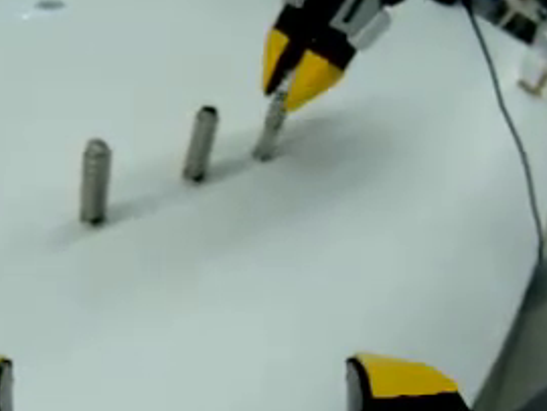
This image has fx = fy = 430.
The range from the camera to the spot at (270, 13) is 629 mm.
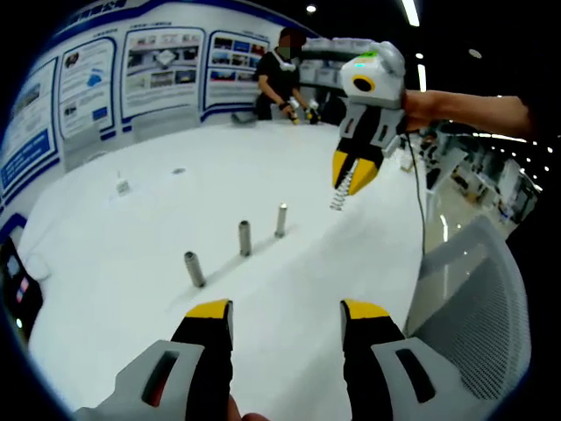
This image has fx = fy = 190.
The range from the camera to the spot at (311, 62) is 2183 mm.
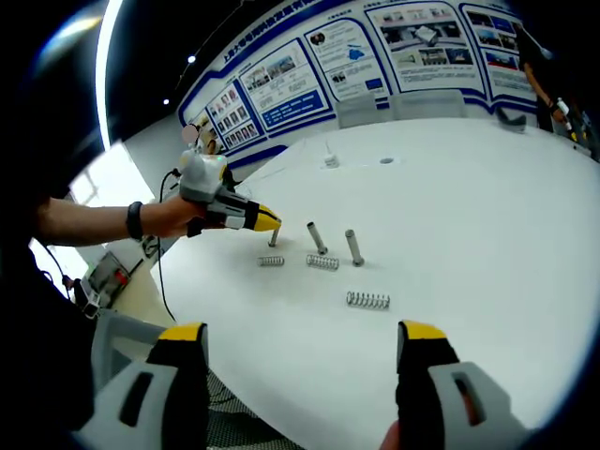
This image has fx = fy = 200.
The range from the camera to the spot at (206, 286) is 365 mm.
